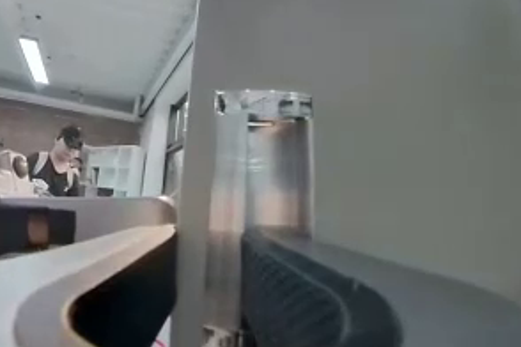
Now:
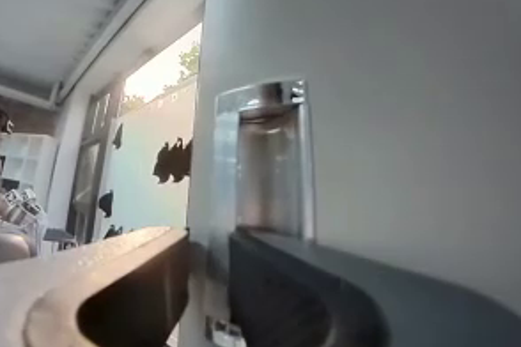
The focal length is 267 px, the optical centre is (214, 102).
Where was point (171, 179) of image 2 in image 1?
hidden
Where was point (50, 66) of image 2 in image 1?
[131, 83]
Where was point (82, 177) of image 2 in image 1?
[170, 182]
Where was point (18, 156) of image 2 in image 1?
[110, 166]
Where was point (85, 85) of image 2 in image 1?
[165, 97]
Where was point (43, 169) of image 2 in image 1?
[134, 176]
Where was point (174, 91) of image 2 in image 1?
hidden
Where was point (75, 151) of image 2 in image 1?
[161, 157]
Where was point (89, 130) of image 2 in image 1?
[173, 137]
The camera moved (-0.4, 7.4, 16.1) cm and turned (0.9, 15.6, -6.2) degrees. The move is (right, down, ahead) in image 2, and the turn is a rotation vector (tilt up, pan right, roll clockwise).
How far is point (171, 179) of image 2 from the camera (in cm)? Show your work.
Same point in image 1: hidden, so can't triangulate
Estimated depth ≈ 159.3 cm
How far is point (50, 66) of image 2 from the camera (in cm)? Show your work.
Same point in image 1: (131, 83)
Lens distortion: too large to triangulate
Estimated depth ≈ 331.6 cm
